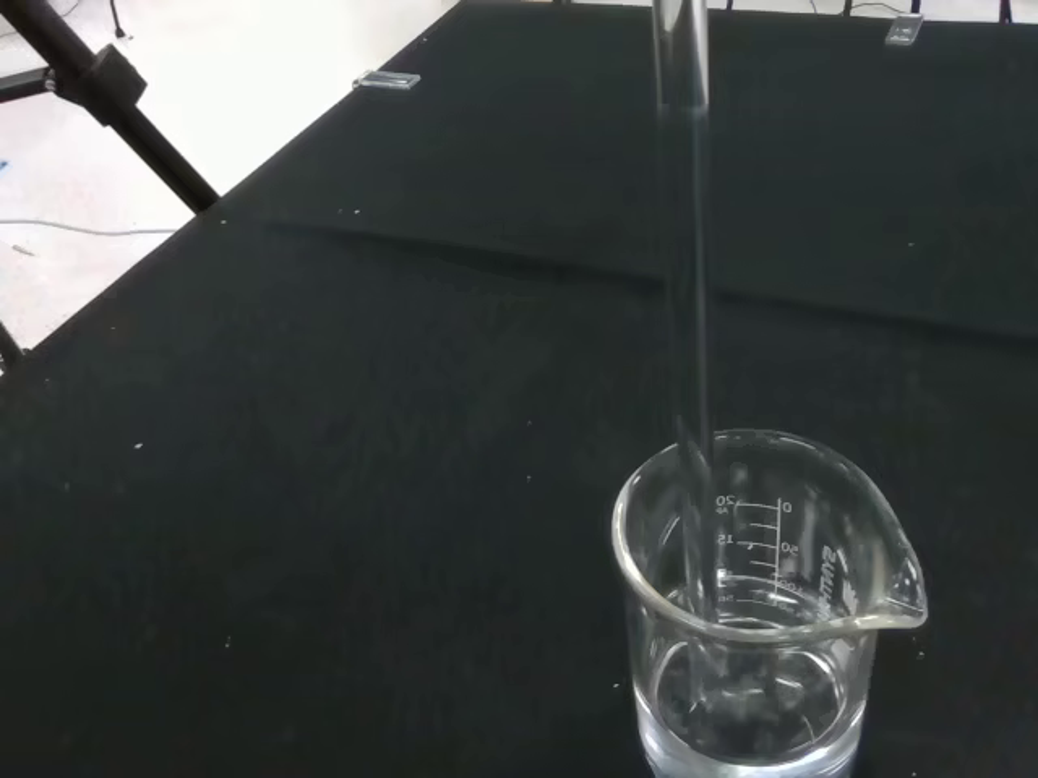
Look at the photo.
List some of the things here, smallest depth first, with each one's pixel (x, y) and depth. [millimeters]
clear glass beaker: [751, 657], 266 mm
black metal stand: [104, 83], 562 mm

